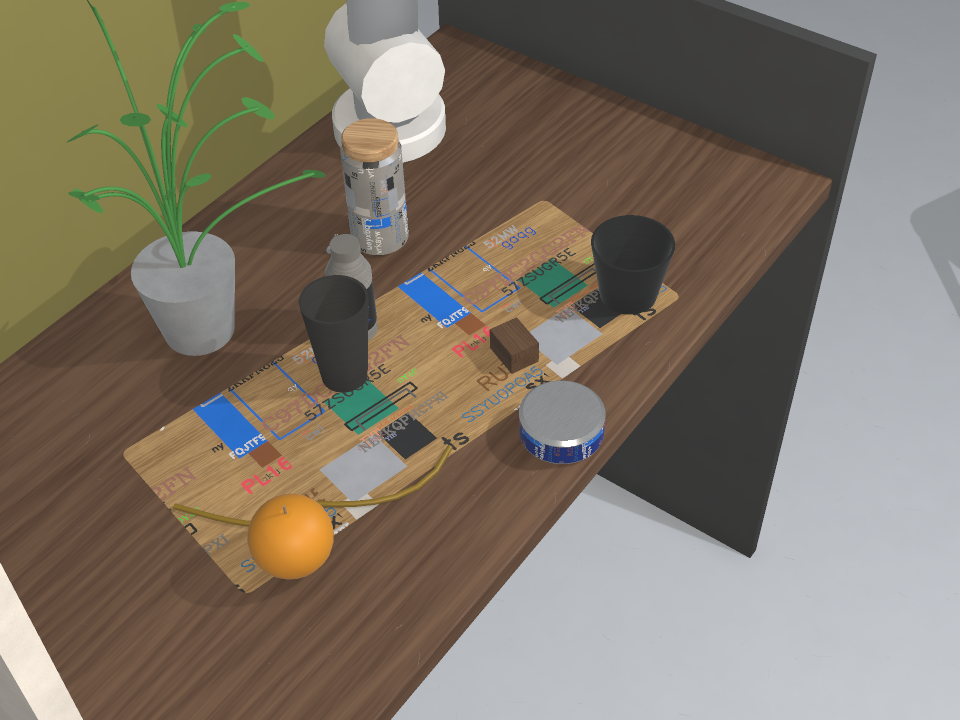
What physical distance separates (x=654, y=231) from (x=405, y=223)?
0.28 meters

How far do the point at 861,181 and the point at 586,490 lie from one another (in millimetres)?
1032

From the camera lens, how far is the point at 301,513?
3.748 feet

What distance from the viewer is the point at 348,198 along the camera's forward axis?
1419 millimetres

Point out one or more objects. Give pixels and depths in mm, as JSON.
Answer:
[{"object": "can", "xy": [561, 422], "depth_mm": 1252}, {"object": "jar", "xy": [374, 185], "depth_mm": 1385}]

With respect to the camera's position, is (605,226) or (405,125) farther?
(405,125)

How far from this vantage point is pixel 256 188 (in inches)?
61.13

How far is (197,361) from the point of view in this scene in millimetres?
1363

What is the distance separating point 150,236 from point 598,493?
918mm

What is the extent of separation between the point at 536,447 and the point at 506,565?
0.13 metres

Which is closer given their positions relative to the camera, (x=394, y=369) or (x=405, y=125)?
(x=394, y=369)

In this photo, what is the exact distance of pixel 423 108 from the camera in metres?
1.55

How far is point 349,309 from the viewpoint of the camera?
1.31 m

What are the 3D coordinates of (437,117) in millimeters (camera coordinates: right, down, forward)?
(-52, -298, 1583)

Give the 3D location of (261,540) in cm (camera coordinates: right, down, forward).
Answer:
(-19.2, 15.9, 113.5)

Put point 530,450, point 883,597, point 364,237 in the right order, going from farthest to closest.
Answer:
point 883,597 → point 364,237 → point 530,450

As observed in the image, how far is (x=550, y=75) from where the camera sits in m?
1.70

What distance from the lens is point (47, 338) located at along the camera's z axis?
1.39m
